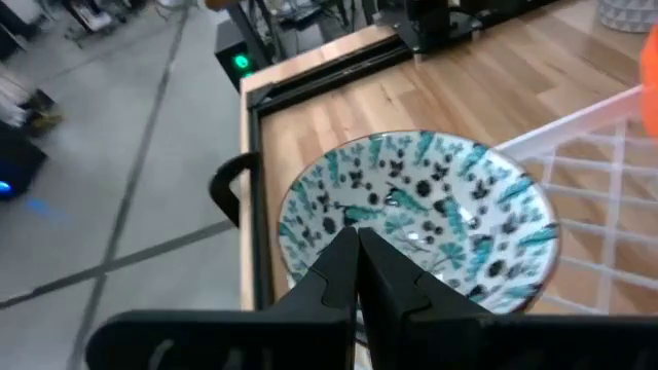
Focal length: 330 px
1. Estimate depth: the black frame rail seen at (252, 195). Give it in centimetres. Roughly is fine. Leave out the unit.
49
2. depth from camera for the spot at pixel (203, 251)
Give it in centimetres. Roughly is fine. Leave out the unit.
162
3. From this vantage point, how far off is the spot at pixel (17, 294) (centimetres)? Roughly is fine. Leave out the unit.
186
